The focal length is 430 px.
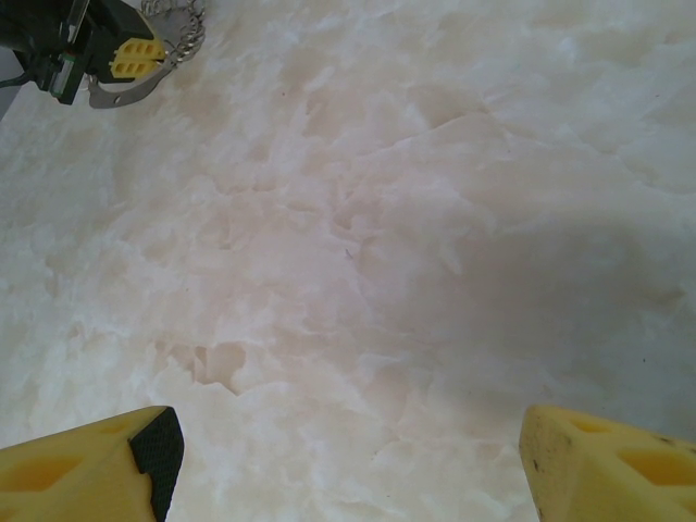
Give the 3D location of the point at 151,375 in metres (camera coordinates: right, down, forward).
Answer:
(-0.123, 0.069, 0.267)

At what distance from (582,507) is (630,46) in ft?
0.744

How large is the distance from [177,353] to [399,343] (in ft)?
0.474

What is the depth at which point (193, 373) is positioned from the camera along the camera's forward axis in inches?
9.98

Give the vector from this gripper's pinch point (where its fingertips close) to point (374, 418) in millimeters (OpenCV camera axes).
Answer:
(12, 35, 103)

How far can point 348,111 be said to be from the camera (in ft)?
0.912

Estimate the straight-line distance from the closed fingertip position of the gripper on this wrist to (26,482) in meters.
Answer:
0.059

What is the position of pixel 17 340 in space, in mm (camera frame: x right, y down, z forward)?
(-271, 62, 348)

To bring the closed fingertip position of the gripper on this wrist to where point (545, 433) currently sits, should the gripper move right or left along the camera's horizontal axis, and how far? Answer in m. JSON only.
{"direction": "right", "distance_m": 0.038}

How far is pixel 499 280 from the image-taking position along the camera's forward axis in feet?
0.641

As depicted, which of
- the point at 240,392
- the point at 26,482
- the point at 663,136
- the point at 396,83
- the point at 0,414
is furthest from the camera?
the point at 0,414

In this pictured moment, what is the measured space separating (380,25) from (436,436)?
266 mm

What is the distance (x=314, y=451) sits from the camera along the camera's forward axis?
7.99 inches

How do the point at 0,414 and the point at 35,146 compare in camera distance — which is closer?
the point at 0,414

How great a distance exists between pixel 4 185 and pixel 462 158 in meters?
0.509

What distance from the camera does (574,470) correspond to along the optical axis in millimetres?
73

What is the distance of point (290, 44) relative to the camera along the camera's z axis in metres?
0.334

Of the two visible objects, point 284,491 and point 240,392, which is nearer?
point 284,491

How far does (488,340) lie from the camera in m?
0.187

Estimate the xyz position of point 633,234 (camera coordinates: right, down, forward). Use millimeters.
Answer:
(120, -13, 178)

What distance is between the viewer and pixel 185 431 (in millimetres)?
240

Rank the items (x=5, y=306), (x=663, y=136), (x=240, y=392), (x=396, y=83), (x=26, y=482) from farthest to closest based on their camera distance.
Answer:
1. (x=5, y=306)
2. (x=396, y=83)
3. (x=240, y=392)
4. (x=663, y=136)
5. (x=26, y=482)

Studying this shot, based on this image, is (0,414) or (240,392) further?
(0,414)

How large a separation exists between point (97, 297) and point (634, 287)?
34.2cm

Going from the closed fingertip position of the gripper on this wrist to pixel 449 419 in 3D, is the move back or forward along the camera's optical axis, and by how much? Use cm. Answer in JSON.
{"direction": "forward", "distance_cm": 8.9}

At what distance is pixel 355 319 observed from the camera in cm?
22.0

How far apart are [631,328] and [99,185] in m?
0.410
